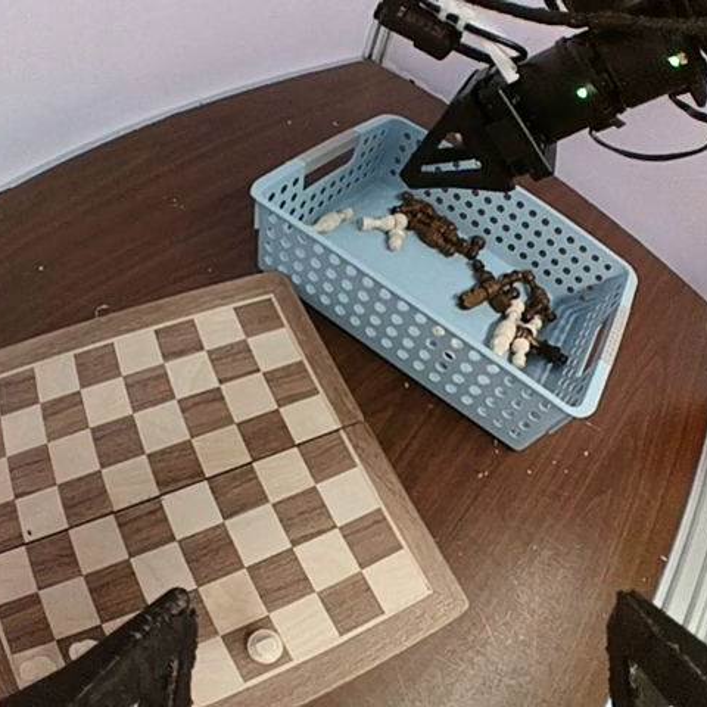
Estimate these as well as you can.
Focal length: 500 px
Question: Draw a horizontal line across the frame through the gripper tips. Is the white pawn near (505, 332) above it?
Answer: Yes.

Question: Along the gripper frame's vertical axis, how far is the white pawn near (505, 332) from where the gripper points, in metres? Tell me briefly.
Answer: Move the gripper 0.062 m down.

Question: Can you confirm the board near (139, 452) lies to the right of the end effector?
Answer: No.

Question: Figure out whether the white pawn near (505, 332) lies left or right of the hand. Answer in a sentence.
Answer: Measured against the claw, the white pawn near (505, 332) lies right.

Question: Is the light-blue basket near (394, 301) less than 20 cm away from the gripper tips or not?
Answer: No.

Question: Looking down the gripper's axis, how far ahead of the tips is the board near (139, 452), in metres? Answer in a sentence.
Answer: Measured along the approach axis, the fingertips are short of the board near (139, 452) by 0.163 m.

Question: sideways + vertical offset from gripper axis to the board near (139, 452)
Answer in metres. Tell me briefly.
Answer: You'd move 0.163 m left and 0.074 m down.

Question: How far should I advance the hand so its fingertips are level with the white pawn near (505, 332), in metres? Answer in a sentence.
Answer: Along where the gripper points, the separation between its tips and the white pawn near (505, 332) is 0.343 m.

